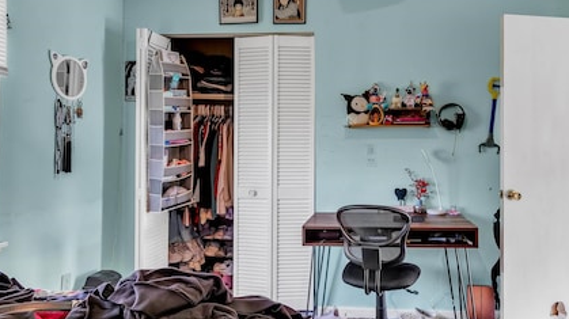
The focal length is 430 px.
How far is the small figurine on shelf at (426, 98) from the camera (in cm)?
304.9
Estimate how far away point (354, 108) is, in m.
3.105
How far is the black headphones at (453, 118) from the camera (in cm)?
310.0
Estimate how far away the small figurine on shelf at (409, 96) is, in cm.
308.2
